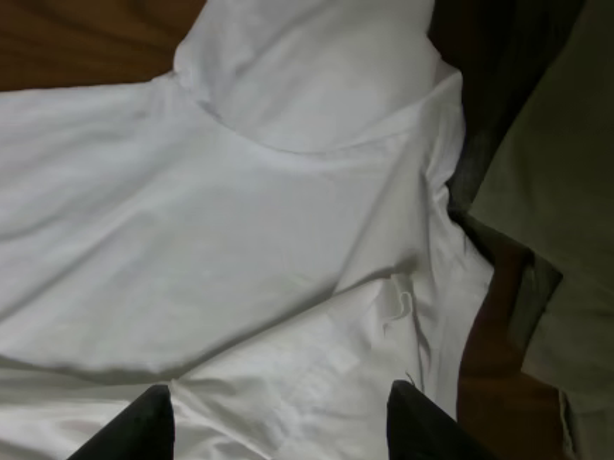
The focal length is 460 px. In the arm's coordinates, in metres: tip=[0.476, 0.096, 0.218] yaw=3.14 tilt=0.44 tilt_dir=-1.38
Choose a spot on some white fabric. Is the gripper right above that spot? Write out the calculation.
White fabric: at (178, 230)
Where the gripper would land: (307, 302)
Offset right in the image: about -0.092 m
Offset up in the image: about 0.050 m
Image right, in the arm's axes = (cos(yaw), sin(yaw)) = (cos(3.14), sin(3.14)) = (-1.000, 0.002)
Image up, in the arm's axes = (-sin(yaw), cos(yaw)) = (-0.002, -1.000)
Move = offset right * image right + offset up * image up = -0.092 * (-1.000, 0.002) + 0.050 * (-0.002, -1.000) = (0.092, -0.050) m
New position = tip + move = (0.476, 0.096) + (0.092, -0.050) = (0.568, 0.046) m
Distance to move = sqrt(0.092^2 + (-0.050)^2) = 0.105 m
Lined up (within 0.02 m)? 0.105 >= 0.02, so no
